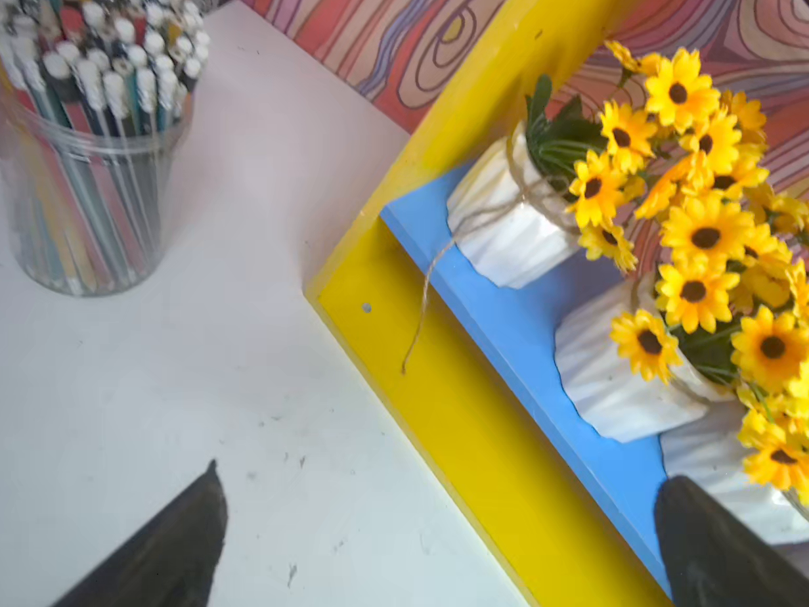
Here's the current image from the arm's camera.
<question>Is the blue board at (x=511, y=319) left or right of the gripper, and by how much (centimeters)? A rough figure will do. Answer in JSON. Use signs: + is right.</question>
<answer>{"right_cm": 5}</answer>
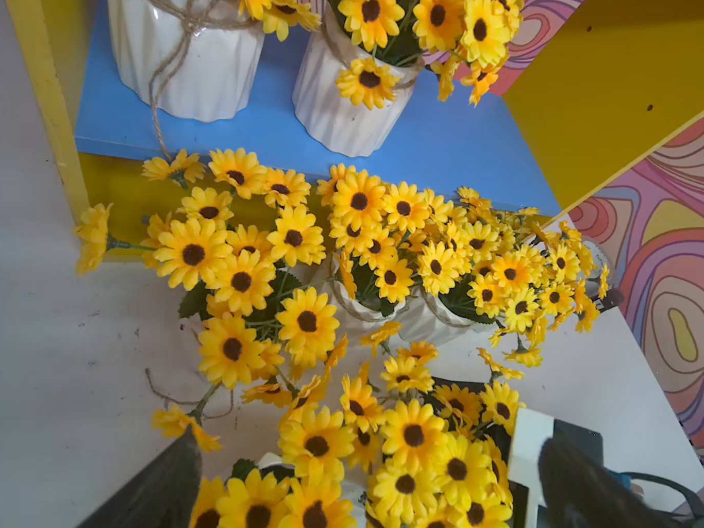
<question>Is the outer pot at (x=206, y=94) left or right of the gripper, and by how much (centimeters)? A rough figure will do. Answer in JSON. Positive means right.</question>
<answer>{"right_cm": -11}</answer>
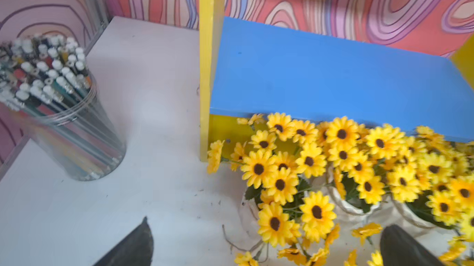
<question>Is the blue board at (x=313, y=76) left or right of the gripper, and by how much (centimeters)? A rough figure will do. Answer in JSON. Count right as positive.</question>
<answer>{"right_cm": 8}</answer>
